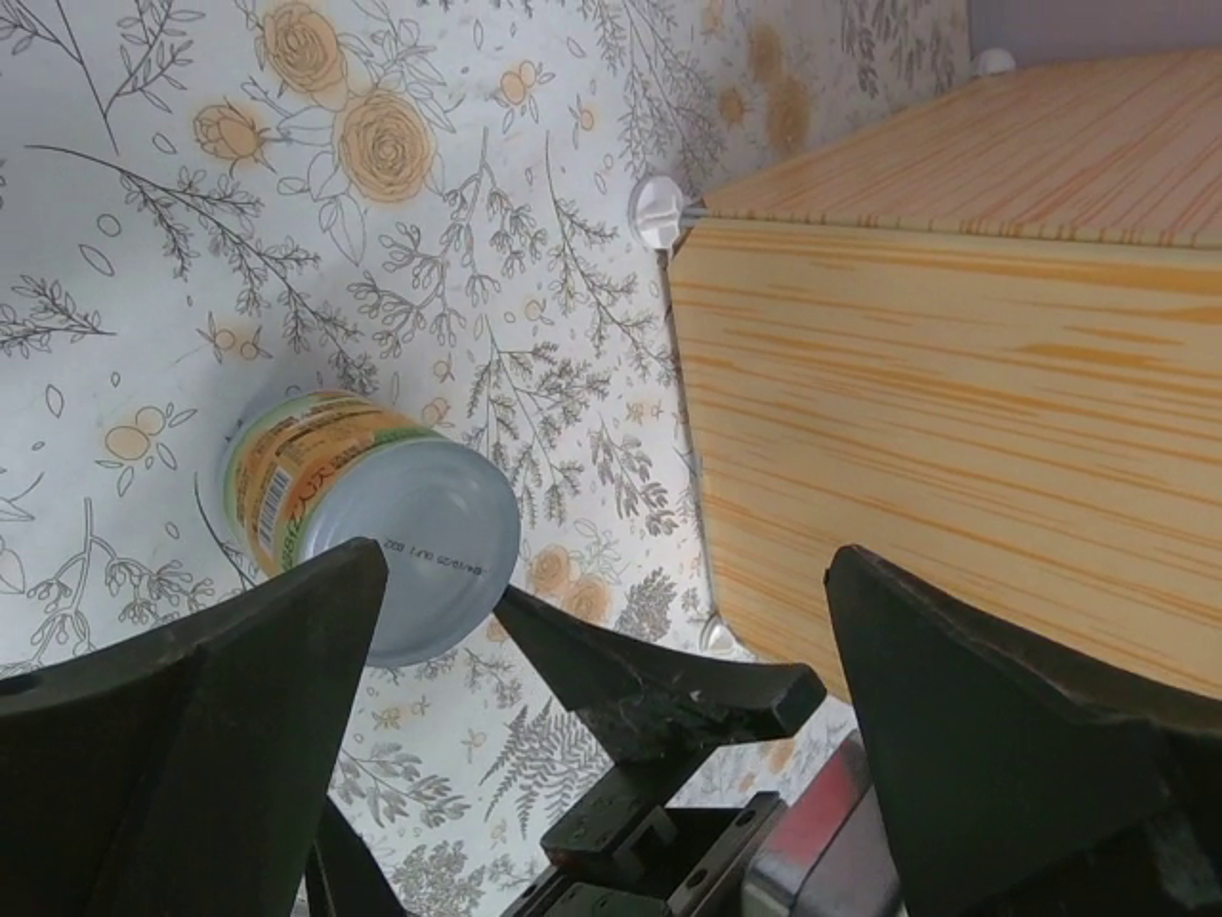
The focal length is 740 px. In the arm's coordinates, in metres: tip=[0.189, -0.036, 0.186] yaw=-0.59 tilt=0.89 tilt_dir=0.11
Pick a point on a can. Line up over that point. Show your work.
Can: pixel (325, 469)
Spot straight below the gripper: (349, 436)
Gap right in the picture ≈ -0.009 m
Gap up in the picture ≈ -0.008 m
Picture right, in the arm's axes = (cos(yaw), sin(yaw)) = (cos(-0.59), sin(-0.59)) = (0.831, -0.556)
Picture up, in the arm's axes = (-sin(yaw), cos(yaw)) = (0.556, 0.831)
Move = gap right * picture right + gap up * picture up = -0.009 * (0.831, -0.556) + (-0.008) * (0.556, 0.831) = (-0.012, -0.002) m
Goal = tip + move = (0.189, -0.036) + (-0.012, -0.002) = (0.177, -0.038) m
Distance to move = sqrt((-0.012)^2 + (-0.002)^2) = 0.012 m
Lined up before moving (within 0.02 m)? 0.012 < 0.02, so yes
